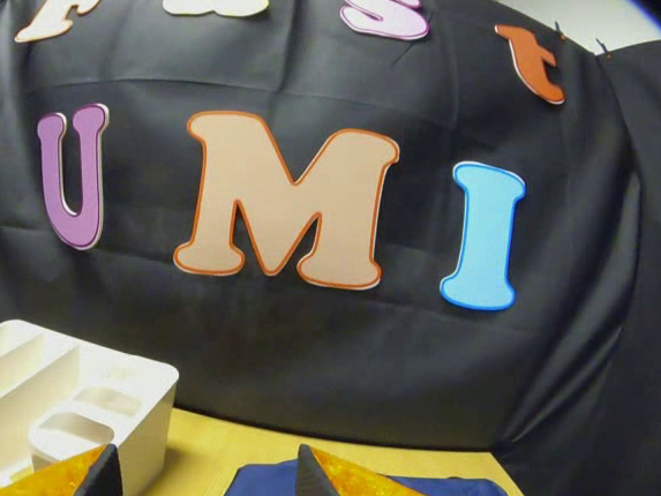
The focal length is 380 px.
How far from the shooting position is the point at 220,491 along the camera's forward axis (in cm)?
37.0

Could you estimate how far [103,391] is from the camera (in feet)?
1.097

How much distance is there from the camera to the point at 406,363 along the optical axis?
61.5 centimetres

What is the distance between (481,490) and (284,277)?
50.0 cm

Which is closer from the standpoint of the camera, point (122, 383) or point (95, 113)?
point (122, 383)

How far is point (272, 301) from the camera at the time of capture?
1.932ft

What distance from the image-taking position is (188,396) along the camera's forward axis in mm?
573

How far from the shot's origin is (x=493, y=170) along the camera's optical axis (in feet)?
2.160

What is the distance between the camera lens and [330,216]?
590 millimetres

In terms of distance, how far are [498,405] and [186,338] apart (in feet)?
2.084

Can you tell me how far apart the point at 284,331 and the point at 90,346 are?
1.016 ft

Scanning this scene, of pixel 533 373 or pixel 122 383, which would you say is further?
pixel 533 373

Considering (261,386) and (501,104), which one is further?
(501,104)

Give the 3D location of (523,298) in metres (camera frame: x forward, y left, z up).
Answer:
(0.649, -0.385, -0.091)

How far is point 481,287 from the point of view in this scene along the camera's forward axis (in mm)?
638

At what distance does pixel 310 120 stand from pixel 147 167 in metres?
0.297

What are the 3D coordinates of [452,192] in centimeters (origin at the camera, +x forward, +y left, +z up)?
(64.1, -22.6, 11.7)

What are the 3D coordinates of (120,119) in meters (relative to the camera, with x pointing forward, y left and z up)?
(0.566, 0.362, 0.287)

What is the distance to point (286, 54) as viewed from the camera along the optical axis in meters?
0.614

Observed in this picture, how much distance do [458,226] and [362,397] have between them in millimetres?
378

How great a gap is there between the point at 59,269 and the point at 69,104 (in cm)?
39.2
